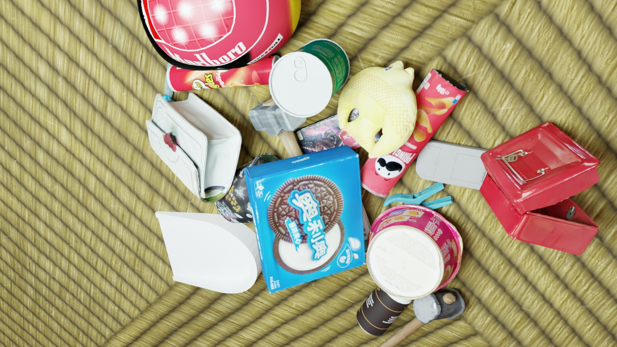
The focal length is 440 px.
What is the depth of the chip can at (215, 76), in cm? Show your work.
Edges: (166, 80), (271, 70)
Actual size across the view ≈ 19.6 cm
Size in pixels = sqrt((271 - 166)^2 + (80 - 70)^2) = 105 px
Depth = focal length * actual size / size in pixels = 440 * 19.6 / 105 = 82.1 cm
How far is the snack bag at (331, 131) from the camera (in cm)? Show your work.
Edges: (296, 134), (358, 115)
Actual size across the view ≈ 12.2 cm
Size in pixels = sqrt((358 - 296)^2 + (134 - 115)^2) = 65 px
Depth = focal length * actual size / size in pixels = 440 * 12.2 / 65 = 82.6 cm
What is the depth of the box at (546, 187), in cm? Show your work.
Edges: (550, 122), (551, 248)
Actual size across the view ≈ 19.9 cm
Size in pixels = sqrt((551 - 550)^2 + (248 - 122)^2) = 126 px
Depth = focal length * actual size / size in pixels = 440 * 19.9 / 126 = 69.5 cm
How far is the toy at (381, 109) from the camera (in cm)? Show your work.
Edges: (376, 66), (376, 157)
Actual size across the view ≈ 15.1 cm
Size in pixels = 157 - 66 = 91 px
Depth = focal length * actual size / size in pixels = 440 * 15.1 / 91 = 73.0 cm
